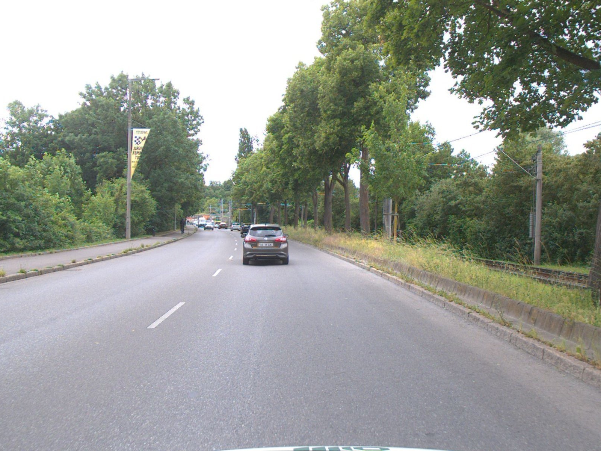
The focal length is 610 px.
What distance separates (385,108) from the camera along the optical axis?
29550 mm

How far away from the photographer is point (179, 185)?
6174 cm

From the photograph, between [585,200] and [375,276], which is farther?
[585,200]

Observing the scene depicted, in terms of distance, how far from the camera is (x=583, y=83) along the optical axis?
1038 centimetres

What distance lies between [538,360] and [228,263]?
17.9m

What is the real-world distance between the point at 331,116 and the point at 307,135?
362cm

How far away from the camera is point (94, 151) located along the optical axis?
6207 centimetres

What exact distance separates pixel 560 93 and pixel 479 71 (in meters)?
1.85

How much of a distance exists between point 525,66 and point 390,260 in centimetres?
906

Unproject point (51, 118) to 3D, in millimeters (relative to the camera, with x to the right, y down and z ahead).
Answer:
(-28102, -11520, 68926)

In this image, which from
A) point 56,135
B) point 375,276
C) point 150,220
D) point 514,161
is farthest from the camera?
point 56,135

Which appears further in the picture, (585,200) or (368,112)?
(585,200)

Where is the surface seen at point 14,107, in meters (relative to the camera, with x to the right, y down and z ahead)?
(-31.99, -12.56, 68.35)

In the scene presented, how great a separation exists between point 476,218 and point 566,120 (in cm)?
4072

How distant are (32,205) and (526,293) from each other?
22.4 metres

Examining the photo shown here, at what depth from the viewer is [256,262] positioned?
2431 centimetres

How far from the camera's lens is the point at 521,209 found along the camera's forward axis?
44601 mm

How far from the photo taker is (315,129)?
120ft

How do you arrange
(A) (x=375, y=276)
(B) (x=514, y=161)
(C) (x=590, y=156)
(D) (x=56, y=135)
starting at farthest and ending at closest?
(D) (x=56, y=135) → (B) (x=514, y=161) → (C) (x=590, y=156) → (A) (x=375, y=276)

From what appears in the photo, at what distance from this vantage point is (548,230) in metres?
39.5

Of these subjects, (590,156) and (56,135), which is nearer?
(590,156)

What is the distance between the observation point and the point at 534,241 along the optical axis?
1699 inches

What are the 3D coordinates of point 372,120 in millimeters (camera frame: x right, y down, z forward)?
(3916, -5471, 33041)
